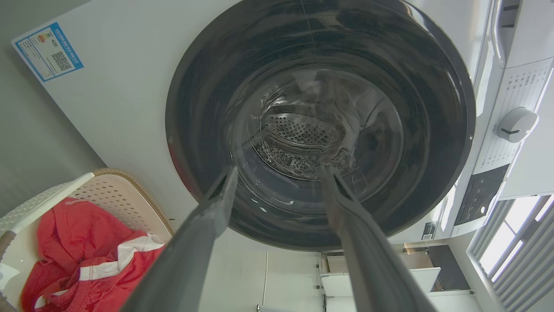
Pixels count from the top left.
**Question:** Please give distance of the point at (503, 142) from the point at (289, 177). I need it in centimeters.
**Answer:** 39.5 centimeters

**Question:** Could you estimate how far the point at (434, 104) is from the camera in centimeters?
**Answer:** 28.4 centimeters

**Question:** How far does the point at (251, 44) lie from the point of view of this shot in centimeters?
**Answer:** 27.6 centimeters

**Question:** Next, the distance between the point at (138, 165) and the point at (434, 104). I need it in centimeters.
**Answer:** 54.6 centimeters

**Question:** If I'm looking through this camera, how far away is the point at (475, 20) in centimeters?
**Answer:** 25.1 centimeters

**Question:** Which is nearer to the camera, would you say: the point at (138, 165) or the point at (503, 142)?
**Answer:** the point at (503, 142)

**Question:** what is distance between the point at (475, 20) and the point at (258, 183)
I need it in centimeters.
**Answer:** 42.1 centimeters

